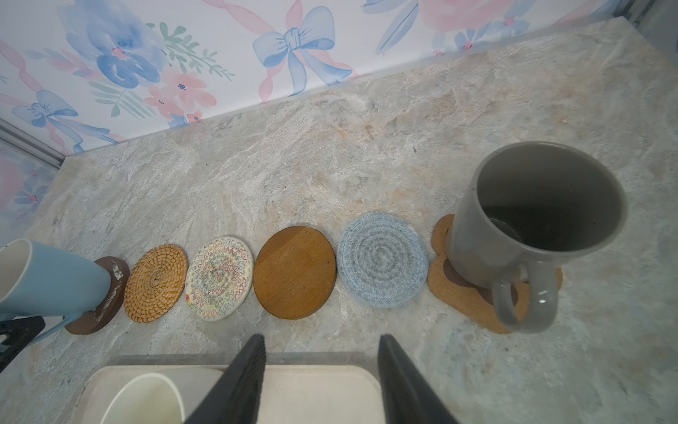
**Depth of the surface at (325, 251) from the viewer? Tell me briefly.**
0.293 m, roughly.

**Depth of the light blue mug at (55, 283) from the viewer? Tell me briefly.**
0.294 m, roughly.

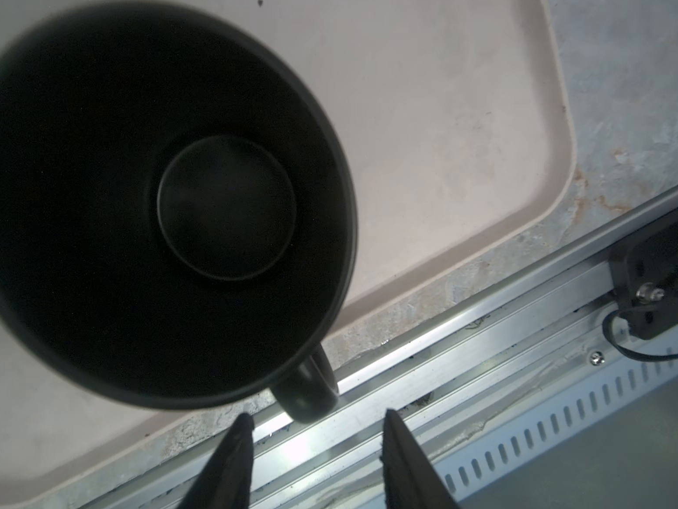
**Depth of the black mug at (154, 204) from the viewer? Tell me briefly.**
0.131 m, roughly.

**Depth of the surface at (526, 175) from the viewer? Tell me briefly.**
0.185 m, roughly.

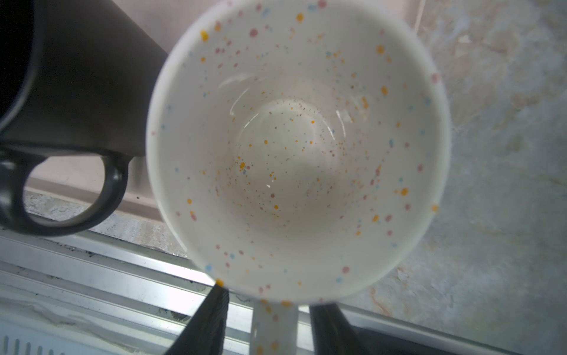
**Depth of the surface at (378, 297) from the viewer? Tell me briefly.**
0.159 m, roughly.

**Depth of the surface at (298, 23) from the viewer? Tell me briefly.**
0.064 m, roughly.

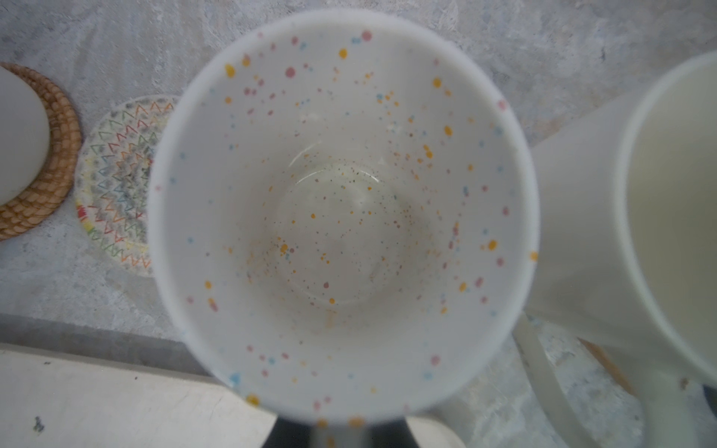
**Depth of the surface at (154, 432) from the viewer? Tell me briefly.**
0.146 m, roughly.

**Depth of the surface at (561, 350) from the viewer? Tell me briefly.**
0.163 m, roughly.

